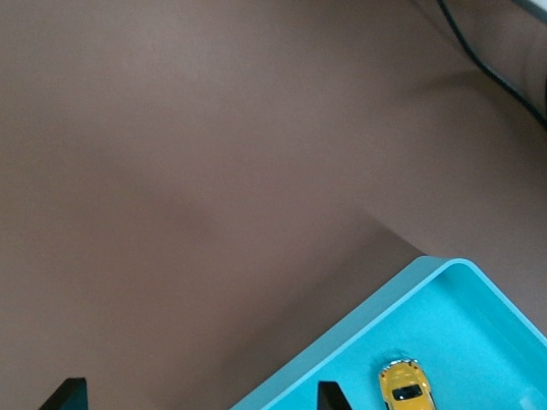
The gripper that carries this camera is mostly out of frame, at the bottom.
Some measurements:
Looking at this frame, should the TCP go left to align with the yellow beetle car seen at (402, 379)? no
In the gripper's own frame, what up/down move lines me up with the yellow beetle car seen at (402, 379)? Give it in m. The up/down offset of the yellow beetle car seen at (402, 379) from the tool axis, in the gripper frame, is 0.097 m down.
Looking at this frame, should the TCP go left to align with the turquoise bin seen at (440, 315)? no
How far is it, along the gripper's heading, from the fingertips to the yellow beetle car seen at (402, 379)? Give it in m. Along the tool axis, the yellow beetle car seen at (402, 379) sits beyond the tool tip by 0.211 m.
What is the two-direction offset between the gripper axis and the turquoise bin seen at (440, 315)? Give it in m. To line the gripper up with the turquoise bin seen at (440, 315) in its own frame, it should move 0.223 m right and 0.036 m down.
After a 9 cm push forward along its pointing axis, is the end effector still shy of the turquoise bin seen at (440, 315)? yes
